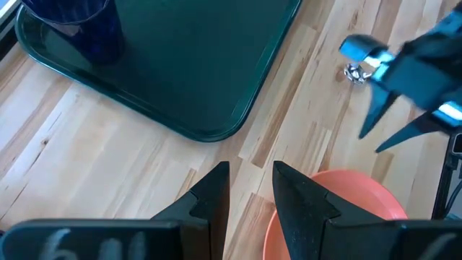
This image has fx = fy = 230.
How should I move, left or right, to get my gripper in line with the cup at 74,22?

The cup at 74,22? left.

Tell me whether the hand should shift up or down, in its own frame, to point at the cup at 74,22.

It's up.

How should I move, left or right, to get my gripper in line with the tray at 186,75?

The tray at 186,75? left.

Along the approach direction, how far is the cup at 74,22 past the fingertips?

16.8 centimeters forward.

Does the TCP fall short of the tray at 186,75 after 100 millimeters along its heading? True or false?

True

